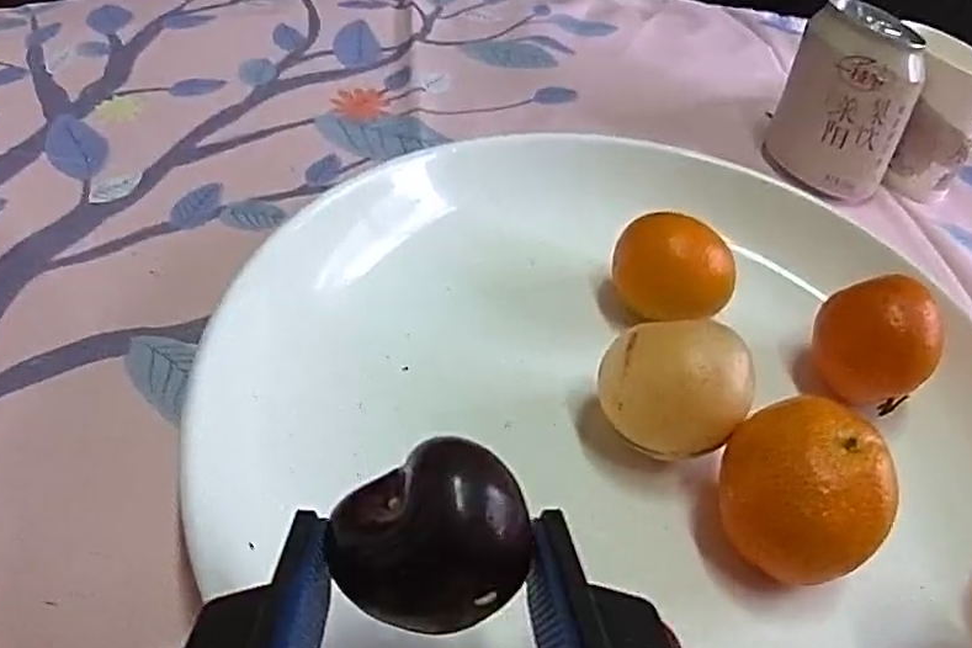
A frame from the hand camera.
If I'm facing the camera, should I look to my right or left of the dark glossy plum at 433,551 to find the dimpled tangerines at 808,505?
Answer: left
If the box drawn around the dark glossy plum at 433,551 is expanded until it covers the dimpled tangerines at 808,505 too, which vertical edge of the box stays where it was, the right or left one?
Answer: left
